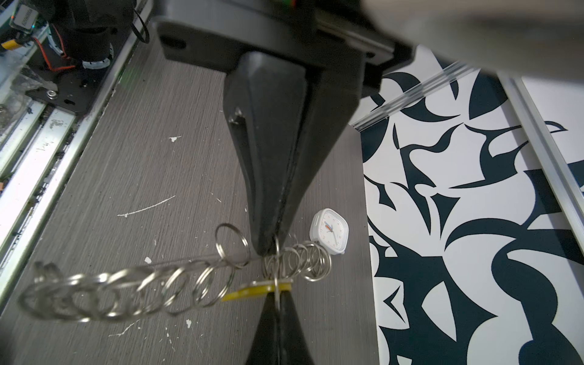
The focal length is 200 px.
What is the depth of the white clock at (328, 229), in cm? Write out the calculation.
Real span: about 10.3 cm
Edges: (313, 218), (346, 242)
Span in the image = sqrt((346 - 313)^2 + (242 - 218)^2) = 41 px
Depth = focal length * real span / span in the image = 200 * 10.3 / 41 = 50.2 cm
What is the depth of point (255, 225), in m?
0.098
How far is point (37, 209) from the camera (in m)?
0.244
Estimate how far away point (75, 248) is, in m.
0.254
